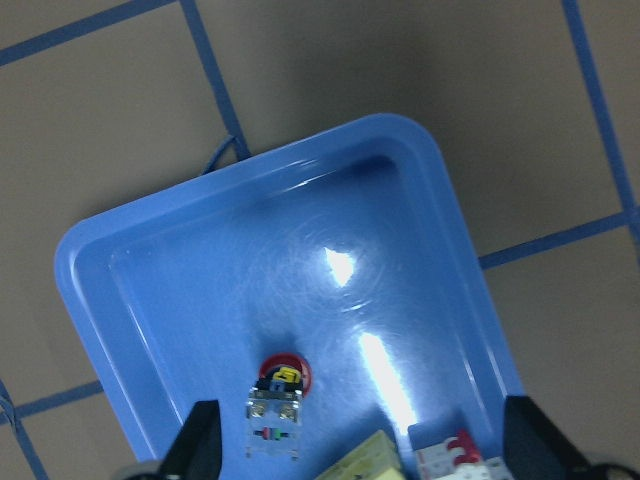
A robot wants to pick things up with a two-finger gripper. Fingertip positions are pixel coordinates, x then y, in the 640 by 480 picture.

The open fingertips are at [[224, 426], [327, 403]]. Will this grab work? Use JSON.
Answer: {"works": true}

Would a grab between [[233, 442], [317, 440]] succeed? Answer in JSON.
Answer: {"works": true}

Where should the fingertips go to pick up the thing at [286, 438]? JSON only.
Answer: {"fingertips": [[234, 410], [316, 415]]}

